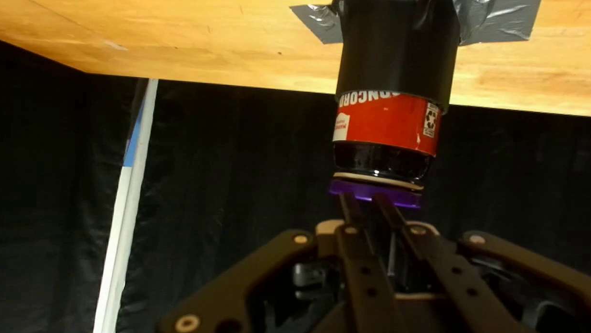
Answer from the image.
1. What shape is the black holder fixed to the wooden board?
It is roughly cylindrical, like a tube or cup.
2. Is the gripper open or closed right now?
The gripper's fingers look closed or nearly closed, with their tips close together.
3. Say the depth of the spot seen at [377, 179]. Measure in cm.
22.5 cm
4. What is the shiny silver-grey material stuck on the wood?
Silver duct tape
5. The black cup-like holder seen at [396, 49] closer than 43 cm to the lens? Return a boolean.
true
